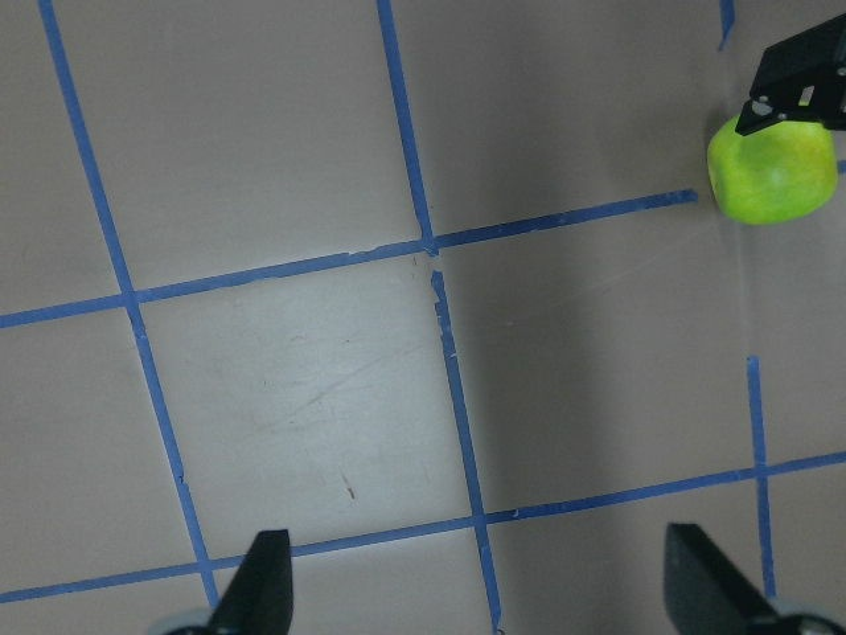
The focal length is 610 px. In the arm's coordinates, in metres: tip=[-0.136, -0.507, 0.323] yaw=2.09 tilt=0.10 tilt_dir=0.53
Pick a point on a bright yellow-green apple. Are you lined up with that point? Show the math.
Bright yellow-green apple: at (773, 175)
Spot straight below the gripper: (441, 305)
Gap right in the image ≈ 0.216 m
Gap up in the image ≈ 0.096 m
Image right, in the arm's axes = (cos(yaw), sin(yaw)) = (cos(2.09), sin(2.09)) = (-0.496, 0.868)
Image up, in the arm's axes = (-sin(yaw), cos(yaw)) = (-0.868, -0.496)
Move = gap right × image right + gap up × image up = 0.216 × (-0.496, 0.868) + 0.096 × (-0.868, -0.496) = (-0.190, 0.140) m
Target = tip + move = (-0.136, -0.507) + (-0.190, 0.140) = (-0.326, -0.367) m
Distance to move = √((-0.190)² + 0.140²) = 0.236 m
Lined up (within 0.02 m)? 0.236 ≥ 0.02, so no
